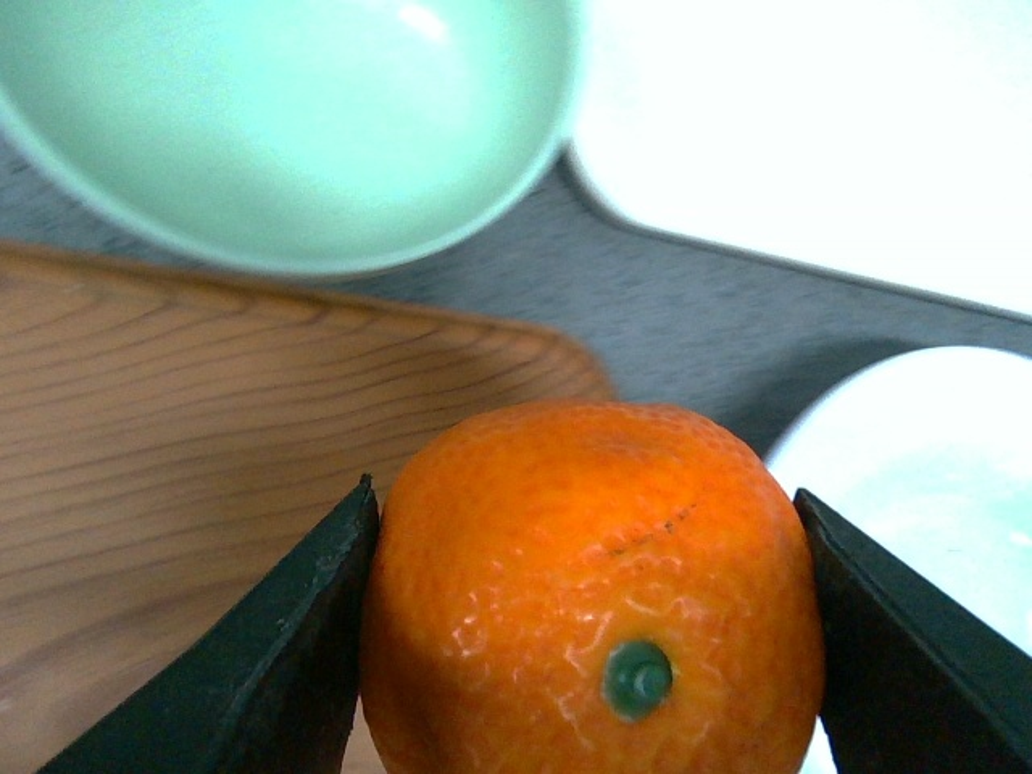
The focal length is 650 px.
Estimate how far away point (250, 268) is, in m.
0.124
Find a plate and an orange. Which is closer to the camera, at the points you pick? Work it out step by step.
Plate: pixel (915, 447), depth: about 20.8 cm
Orange: pixel (592, 600), depth: about 7.2 cm
Depths: 7.2 < 20.8
Answer: orange
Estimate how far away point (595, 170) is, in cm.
20.7
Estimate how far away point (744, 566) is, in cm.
7.7
